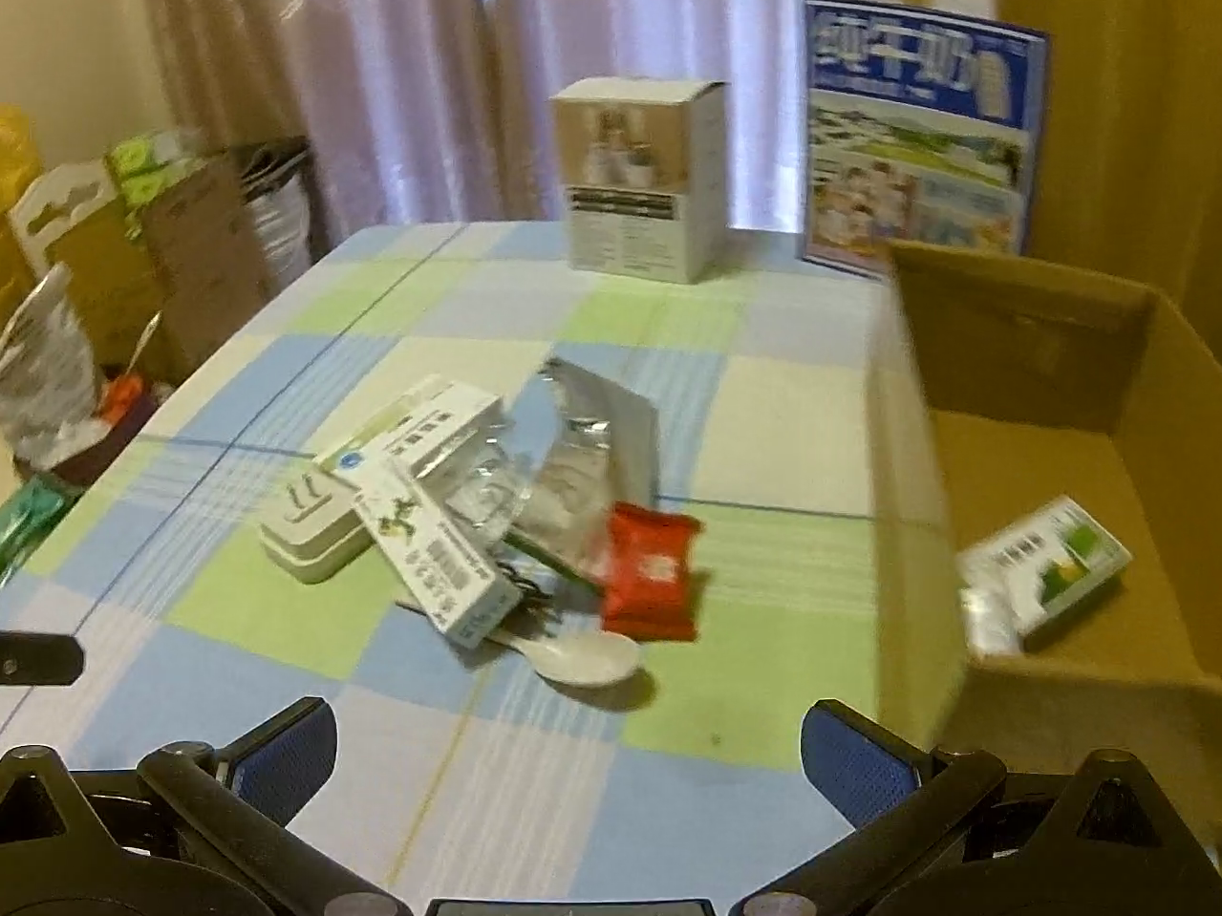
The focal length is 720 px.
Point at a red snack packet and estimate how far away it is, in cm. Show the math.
Pixel: (653, 576)
Edge pixels: (647, 641), (654, 510)
Size in the image = √((654 - 647)² + (641 - 510)²) = 131 px
Real size ≈ 6.5 cm
Distance from the camera = focal length · real size / size in the image = 720 · 6.5 / 131 = 35.7 cm
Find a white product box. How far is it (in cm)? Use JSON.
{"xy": [644, 180], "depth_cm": 56.4}
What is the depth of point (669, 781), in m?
0.294
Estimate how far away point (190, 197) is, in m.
1.083
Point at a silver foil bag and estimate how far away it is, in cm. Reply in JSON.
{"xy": [582, 447], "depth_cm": 37.4}
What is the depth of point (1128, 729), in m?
0.160
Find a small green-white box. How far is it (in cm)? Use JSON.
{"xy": [1050, 566], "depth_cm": 30.8}
